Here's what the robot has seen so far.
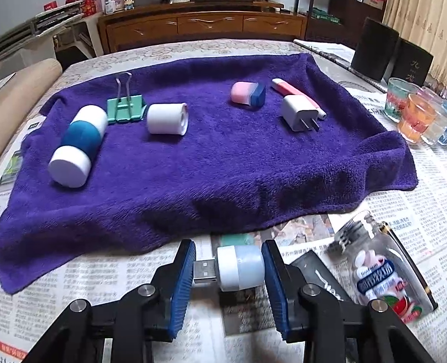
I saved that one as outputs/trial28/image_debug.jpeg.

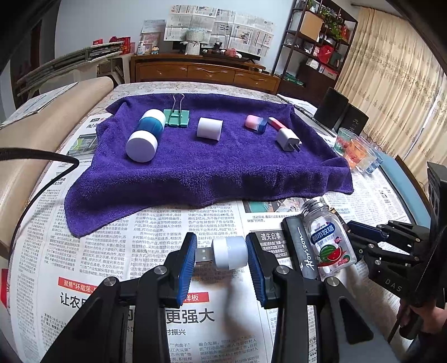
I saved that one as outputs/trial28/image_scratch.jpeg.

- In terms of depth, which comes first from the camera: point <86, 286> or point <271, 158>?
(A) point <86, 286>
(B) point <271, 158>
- (A)
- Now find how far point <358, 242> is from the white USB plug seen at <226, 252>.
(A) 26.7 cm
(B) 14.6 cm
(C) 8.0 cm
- (B)
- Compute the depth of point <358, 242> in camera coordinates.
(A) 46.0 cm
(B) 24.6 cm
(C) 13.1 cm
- (C)
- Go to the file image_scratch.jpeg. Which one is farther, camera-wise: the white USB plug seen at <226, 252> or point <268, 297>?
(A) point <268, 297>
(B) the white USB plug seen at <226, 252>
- (B)
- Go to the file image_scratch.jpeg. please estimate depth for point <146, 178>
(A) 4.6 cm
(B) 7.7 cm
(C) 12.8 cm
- (C)
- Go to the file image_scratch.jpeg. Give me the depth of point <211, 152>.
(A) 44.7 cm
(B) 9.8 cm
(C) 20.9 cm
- (C)
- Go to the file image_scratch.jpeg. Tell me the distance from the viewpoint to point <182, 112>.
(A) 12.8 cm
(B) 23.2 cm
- (B)
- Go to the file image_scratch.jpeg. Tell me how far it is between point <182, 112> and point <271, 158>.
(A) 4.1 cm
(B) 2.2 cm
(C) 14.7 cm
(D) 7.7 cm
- (C)
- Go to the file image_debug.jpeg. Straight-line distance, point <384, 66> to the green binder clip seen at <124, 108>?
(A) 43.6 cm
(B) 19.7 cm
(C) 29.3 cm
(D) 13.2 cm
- (A)
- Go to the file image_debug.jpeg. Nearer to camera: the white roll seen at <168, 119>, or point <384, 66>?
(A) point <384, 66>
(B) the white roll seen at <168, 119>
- (B)
